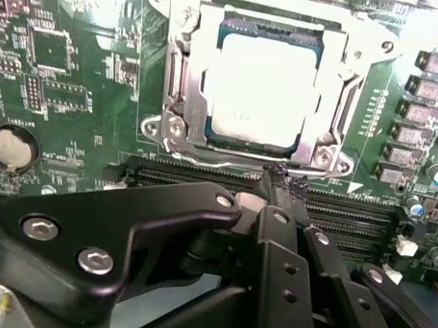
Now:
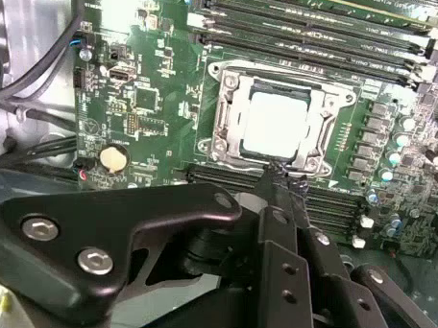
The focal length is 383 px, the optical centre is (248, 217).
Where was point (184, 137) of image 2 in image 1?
[120, 114]
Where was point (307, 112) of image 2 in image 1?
[317, 71]
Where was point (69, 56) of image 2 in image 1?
out of view
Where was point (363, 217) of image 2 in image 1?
[401, 239]
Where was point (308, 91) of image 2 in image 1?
[319, 34]
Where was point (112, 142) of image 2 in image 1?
[8, 122]
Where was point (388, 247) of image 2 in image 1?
[434, 281]
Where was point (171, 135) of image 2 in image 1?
[98, 111]
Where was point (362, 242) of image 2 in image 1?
[398, 276]
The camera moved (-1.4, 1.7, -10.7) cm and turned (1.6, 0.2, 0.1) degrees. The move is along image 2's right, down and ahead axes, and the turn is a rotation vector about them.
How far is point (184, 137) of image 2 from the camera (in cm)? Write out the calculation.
Same point in image 1: (120, 114)
Lens distortion: small
With the camera's turn undone = (120, 114) rotated by (-1.6, -0.2, -0.1) degrees = (119, 125)
Shift in x = 119 - 184 = -65 px
Pixels from centre = 119 - 248 = -129 px
Depth = (focal length * move right - pixels from centre * move ahead) / shift = (383 * (-1.4) - (-129) * (-10.7)) / (-65) = (-536.2 - 1380.3) / (-65) = -1916.5 / (-65) = 29.5 cm
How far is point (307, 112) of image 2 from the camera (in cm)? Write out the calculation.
Same point in image 1: (317, 71)
Lens distortion: small
With the camera's turn undone = (317, 71) rotated by (-1.6, -0.2, -0.1) degrees = (315, 83)
Shift in y = 83 - 112 = -29 px
Pixels from centre = 83 - 217 = -134 px
Depth = (focal length * move down - pixels from centre * move ahead) / shift = (383 * 1.7 - (-134) * (-10.7)) / (-29) = (651.1 - 1433.8) / (-29) = -782.7 / (-29) = 27.0 cm
